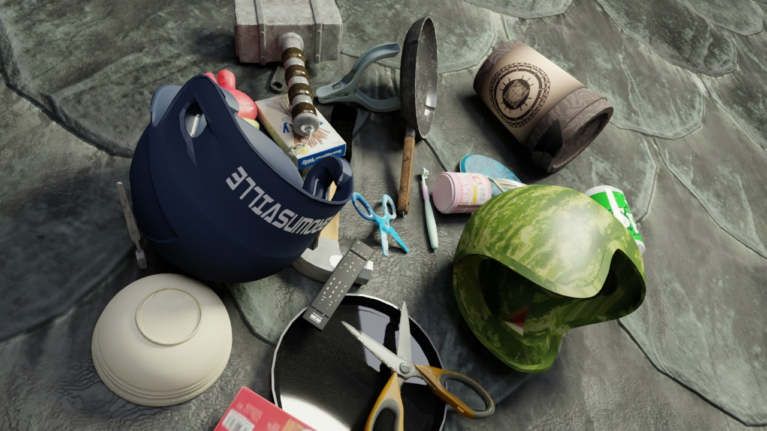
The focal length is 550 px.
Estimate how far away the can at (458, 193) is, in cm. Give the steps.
Edges: (431, 193), (491, 193)
Real span ~ 9.9 cm
Span in pixels = 491 - 431 = 60 px
Distance from the camera = focal length * real span / span in pixels = 550 * 9.9 / 60 = 90.8 cm
